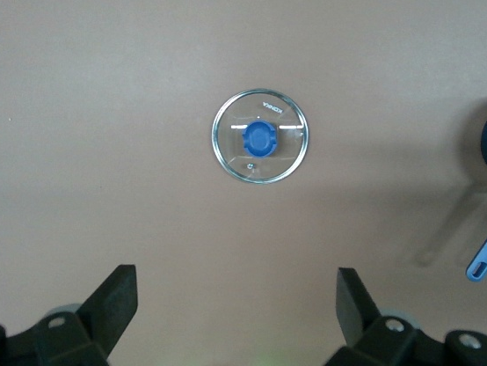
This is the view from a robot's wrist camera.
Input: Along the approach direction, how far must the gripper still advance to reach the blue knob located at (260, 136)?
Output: 0.42 m
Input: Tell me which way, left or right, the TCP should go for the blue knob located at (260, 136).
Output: right
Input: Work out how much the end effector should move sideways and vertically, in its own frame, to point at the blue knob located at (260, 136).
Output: right by 0.01 m, then up by 0.06 m
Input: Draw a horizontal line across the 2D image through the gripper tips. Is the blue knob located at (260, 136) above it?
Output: yes
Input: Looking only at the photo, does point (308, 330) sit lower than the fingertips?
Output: yes
